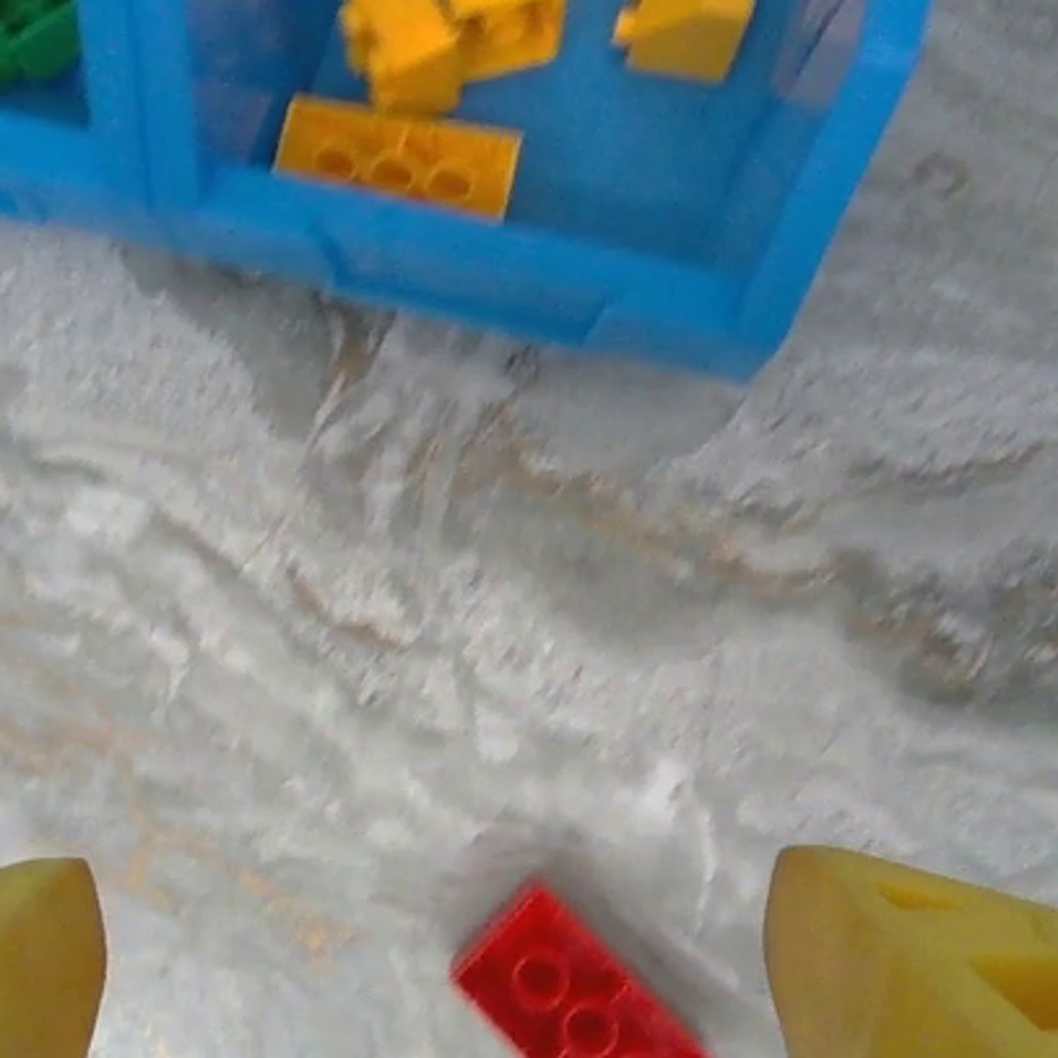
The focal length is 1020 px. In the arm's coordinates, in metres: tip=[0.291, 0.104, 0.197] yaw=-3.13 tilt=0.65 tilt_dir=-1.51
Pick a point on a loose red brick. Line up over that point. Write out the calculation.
Loose red brick: pixel (591, 1038)
Going straight down, the gripper lands at: (460, 794)
Gap right in the picture ≈ 0.030 m
Gap up in the picture ≈ -0.057 m
Picture right, in the arm's axes = (cos(yaw), sin(yaw)) = (cos(-3.13), sin(-3.13)) = (-1.000, -0.012)
Picture up, in the arm's axes = (-sin(yaw), cos(yaw)) = (0.012, -1.000)
Move = gap right * picture right + gap up * picture up = 0.030 * (-1.000, -0.012) + (-0.057) * (0.012, -1.000) = (-0.031, 0.057) m
New position = tip + move = (0.291, 0.104) + (-0.031, 0.057) = (0.260, 0.161) m
Distance to move = sqrt((-0.031)^2 + 0.057^2) = 0.065 m
Lined up already (within 0.02 m)? 0.065 >= 0.02, so no
